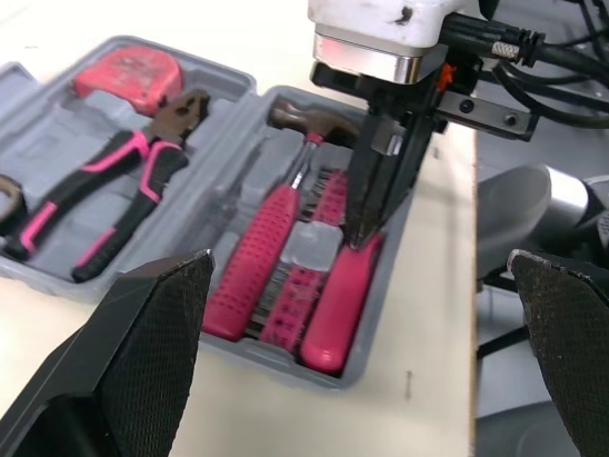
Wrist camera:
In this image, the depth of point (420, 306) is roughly 25cm.
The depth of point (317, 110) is 31cm.
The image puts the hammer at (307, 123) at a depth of 30cm.
